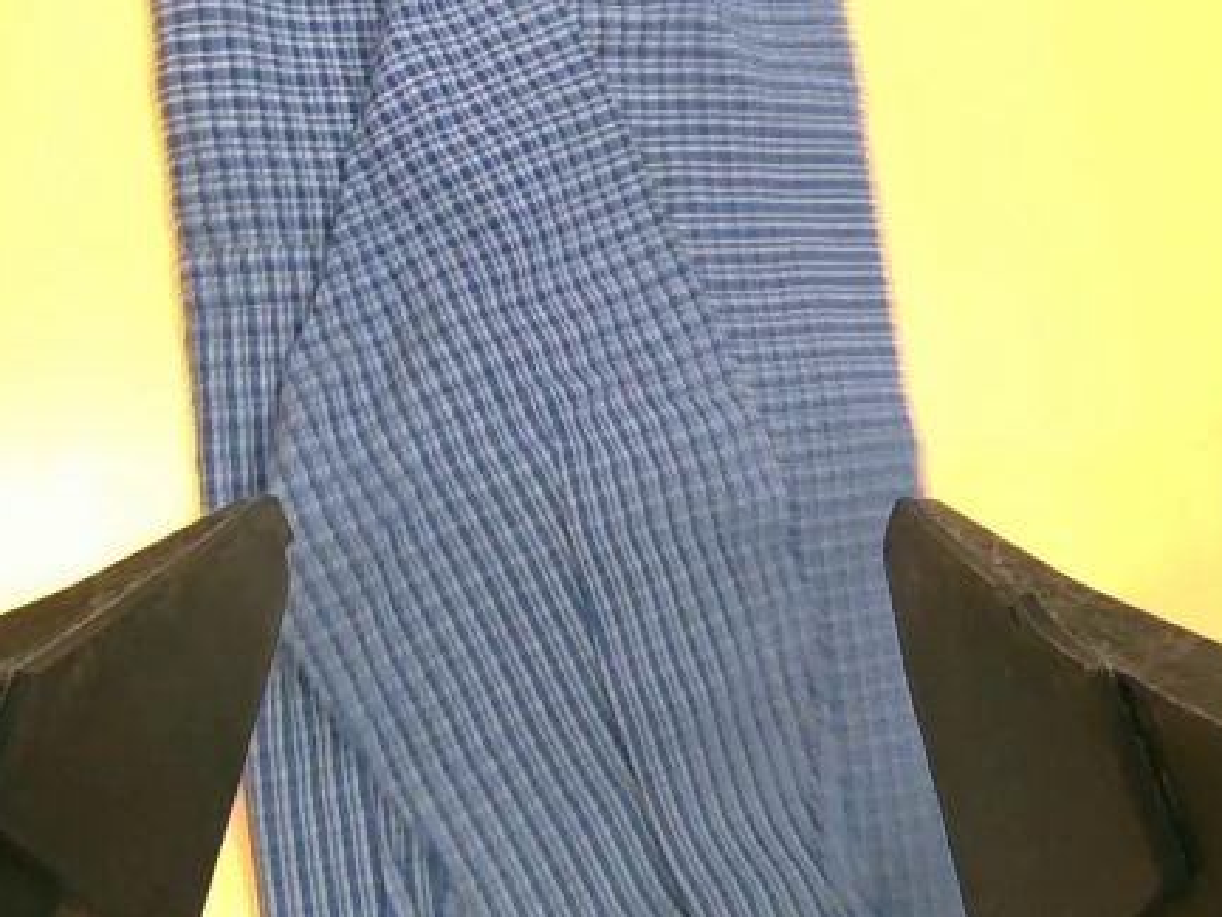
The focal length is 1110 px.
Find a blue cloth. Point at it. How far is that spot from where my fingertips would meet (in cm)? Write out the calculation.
Where the fingertips would meet: pixel (585, 520), depth ≈ 14.9 cm
Blue cloth: pixel (537, 283), depth ≈ 37.0 cm
Ahead = object depth − fingertip depth = 37.0 − 14.9 = 22.1 cm
Right of the fingertips ≈ -2.5 cm
Down from the fingertips ≈ -5.5 cm
Distance = √(ahead² + right² + down²) = √(22.1² + (-2.5)² + (-5.5)²) = 22.9 cm
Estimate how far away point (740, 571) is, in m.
0.379
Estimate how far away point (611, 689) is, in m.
0.357
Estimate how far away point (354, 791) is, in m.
0.328
